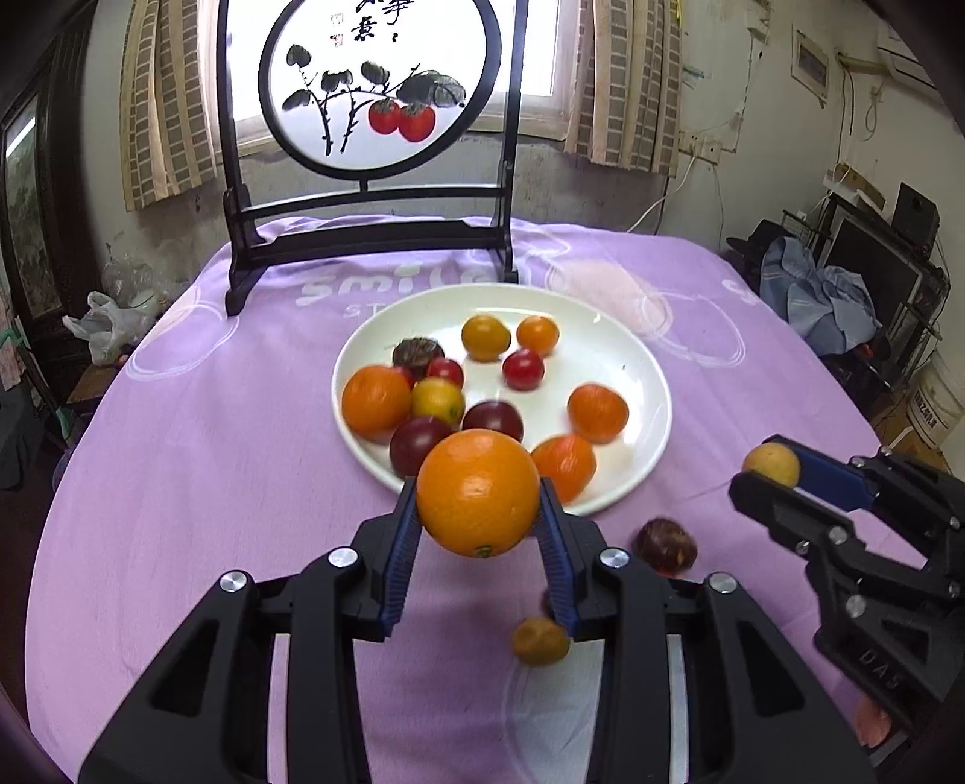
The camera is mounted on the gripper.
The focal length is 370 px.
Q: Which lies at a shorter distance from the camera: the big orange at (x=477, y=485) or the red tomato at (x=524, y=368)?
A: Pretty sure it's the big orange.
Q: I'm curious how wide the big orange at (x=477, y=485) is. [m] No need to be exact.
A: It's about 0.04 metres across.
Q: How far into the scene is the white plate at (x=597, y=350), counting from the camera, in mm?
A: That's 326 millimetres.
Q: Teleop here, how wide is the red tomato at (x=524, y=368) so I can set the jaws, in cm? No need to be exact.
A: Approximately 3 centimetres.
